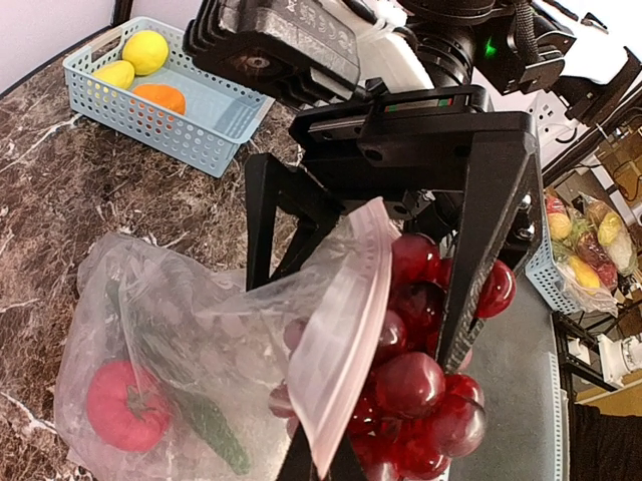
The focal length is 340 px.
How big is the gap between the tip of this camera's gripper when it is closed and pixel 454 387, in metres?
0.044

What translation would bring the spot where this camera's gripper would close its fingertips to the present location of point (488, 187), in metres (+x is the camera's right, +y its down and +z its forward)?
(0.051, -0.070, 0.003)

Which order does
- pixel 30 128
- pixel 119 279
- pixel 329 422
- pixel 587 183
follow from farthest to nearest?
pixel 587 183 → pixel 30 128 → pixel 119 279 → pixel 329 422

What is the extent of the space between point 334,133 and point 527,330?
691 mm

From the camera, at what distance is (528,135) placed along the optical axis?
8.9 cm

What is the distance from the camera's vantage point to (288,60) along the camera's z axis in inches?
3.38

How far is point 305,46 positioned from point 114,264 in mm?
338

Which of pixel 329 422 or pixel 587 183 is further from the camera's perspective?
pixel 587 183

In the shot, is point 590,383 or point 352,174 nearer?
point 352,174

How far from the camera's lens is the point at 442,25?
15.1 centimetres

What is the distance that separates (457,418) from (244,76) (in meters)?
0.123

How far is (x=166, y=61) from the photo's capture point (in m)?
0.521

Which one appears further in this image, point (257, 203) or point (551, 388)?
point (551, 388)

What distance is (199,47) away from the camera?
84 millimetres

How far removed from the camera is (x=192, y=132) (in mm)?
399

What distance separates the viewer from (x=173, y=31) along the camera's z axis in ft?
1.572

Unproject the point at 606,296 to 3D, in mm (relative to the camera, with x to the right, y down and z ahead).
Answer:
(704, 130, 607)

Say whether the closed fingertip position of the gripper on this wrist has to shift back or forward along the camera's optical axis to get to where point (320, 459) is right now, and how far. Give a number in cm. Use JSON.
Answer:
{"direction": "back", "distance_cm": 2.7}

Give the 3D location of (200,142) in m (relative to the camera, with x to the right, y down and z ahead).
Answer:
(-0.143, -0.126, 0.410)

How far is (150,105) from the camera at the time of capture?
37.2cm

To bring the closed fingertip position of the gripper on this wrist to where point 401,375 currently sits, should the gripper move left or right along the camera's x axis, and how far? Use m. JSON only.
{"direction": "right", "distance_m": 0.023}

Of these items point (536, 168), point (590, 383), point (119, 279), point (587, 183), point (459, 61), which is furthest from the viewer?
point (590, 383)

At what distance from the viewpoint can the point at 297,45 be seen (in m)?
0.080

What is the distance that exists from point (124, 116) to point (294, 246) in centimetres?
36.0

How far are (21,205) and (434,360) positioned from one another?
445mm

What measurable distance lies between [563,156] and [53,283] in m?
0.918

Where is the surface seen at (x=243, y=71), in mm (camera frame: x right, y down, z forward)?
(-21, -52, 96)
